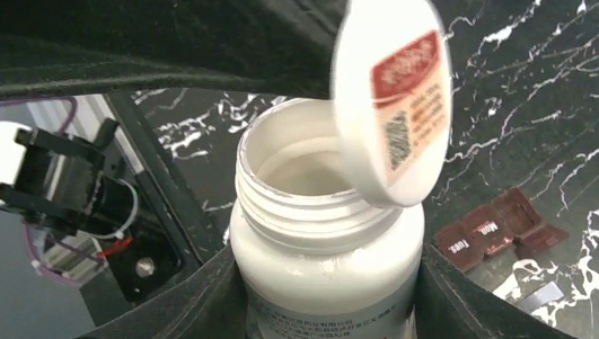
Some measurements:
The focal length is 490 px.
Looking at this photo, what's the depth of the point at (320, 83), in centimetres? About 8.2 cm.
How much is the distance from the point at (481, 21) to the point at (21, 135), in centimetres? Straight line: 43.2 cm.
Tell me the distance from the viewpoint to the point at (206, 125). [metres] About 0.551 m.
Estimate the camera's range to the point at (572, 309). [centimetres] Roughly 37.5 cm.
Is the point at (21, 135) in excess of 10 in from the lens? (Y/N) Y
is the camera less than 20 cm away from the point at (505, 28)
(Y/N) N
